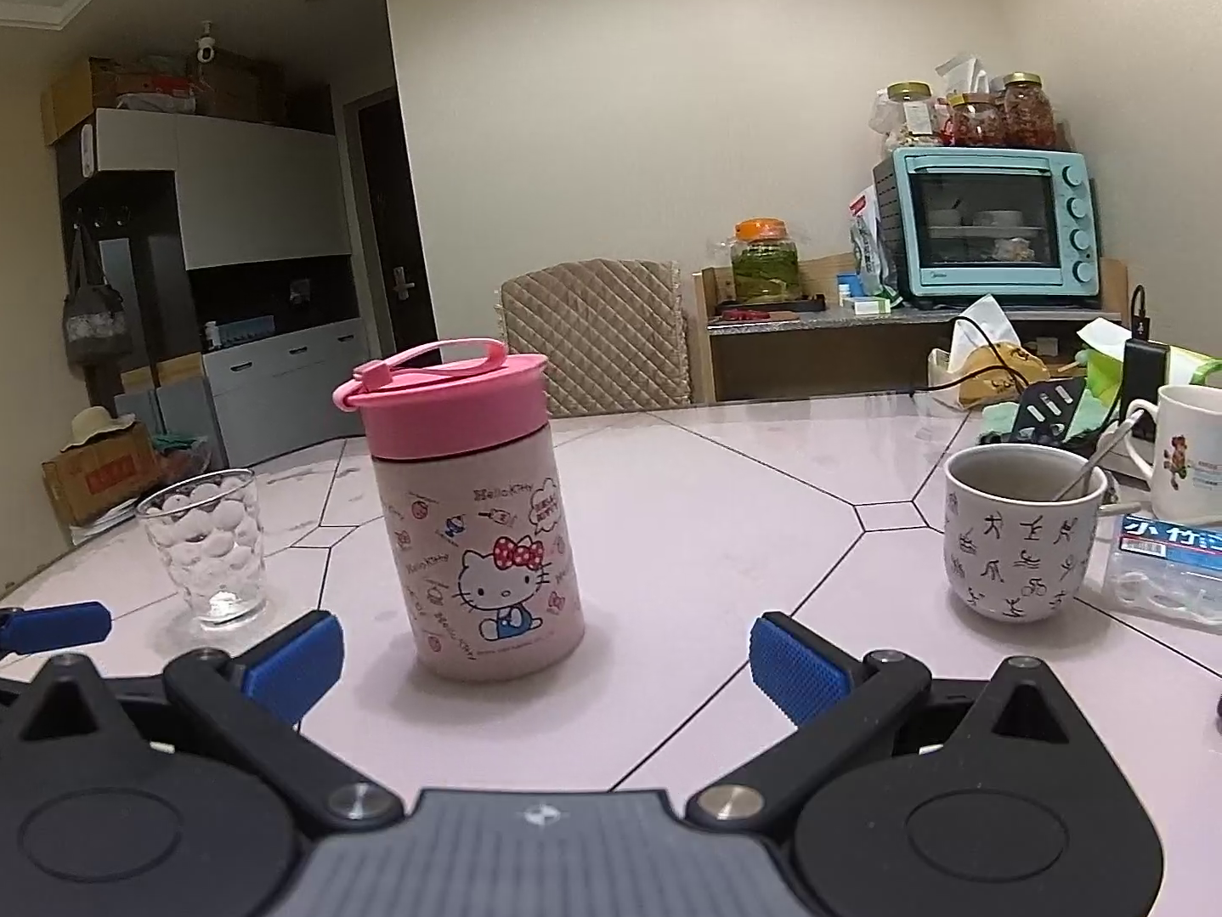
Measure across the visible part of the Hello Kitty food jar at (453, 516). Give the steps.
Real size ~ 7.6 cm
Edges: (390, 537), (557, 482)
Size in pixels = sqrt((557 - 390)**2 + (537 - 482)**2) = 176 px
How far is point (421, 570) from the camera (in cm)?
26.4
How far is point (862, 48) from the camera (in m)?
1.057
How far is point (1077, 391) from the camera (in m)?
0.321
